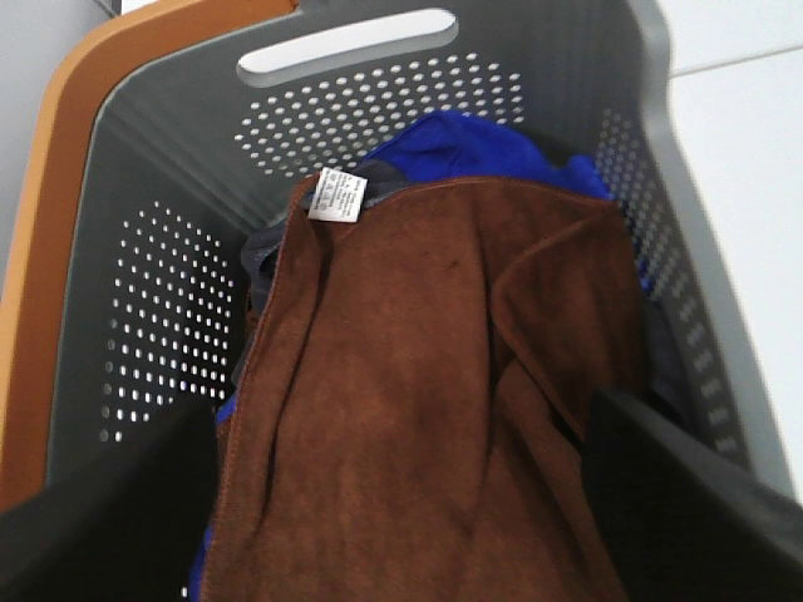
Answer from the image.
Q: In the picture, is the blue cloth at (452, 144) further left or further right than the orange basket at (50, 251)?
A: Right
Q: Horizontally in the frame, is the hand to the right or left of the dark brown towel at (427, 414)?
A: Left
Q: Please indicate whether the robot's gripper is to the left or right of the grey perforated basket at (163, 314) in the image.
A: Right
Q: Should the orange basket at (50, 251) go down or up in the frame in order to reach the blue cloth at (452, 144)?
A: Up
Q: In the direction the gripper is pointing, would moving 180 millimetres leave the fingertips short of the dark brown towel at (427, 414)?
A: Nope
Q: With respect to the orange basket at (50, 251), does the dark brown towel at (427, 414) appear down or up in the frame?
A: Down
